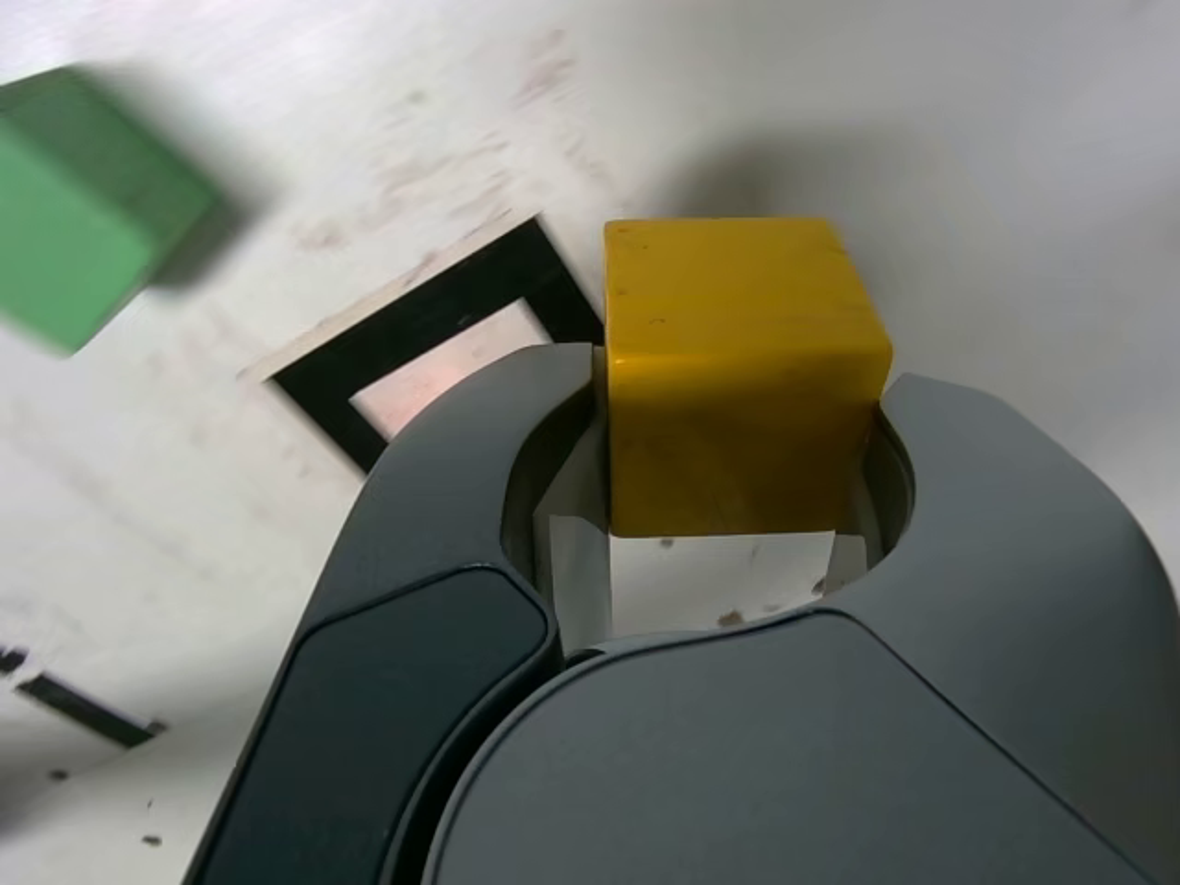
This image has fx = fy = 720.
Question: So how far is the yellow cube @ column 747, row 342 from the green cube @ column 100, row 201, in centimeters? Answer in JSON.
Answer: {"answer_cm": 13.5}

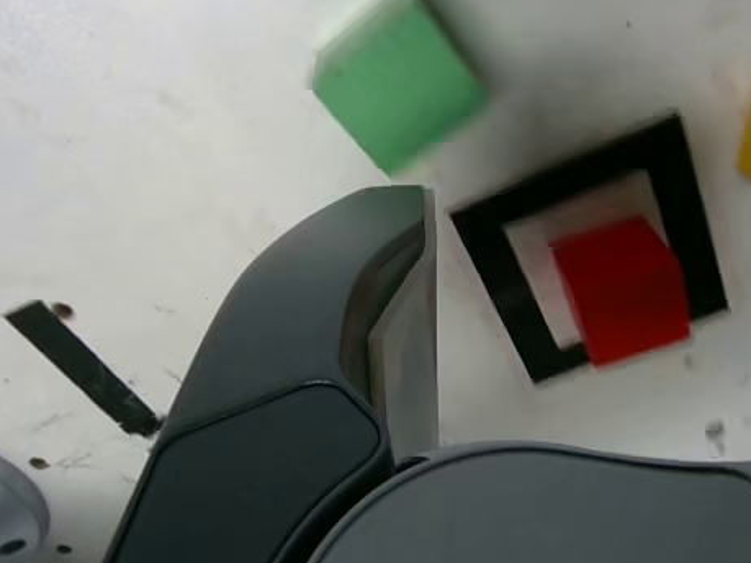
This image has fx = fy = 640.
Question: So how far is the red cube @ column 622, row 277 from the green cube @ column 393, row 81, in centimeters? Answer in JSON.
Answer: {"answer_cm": 11.2}

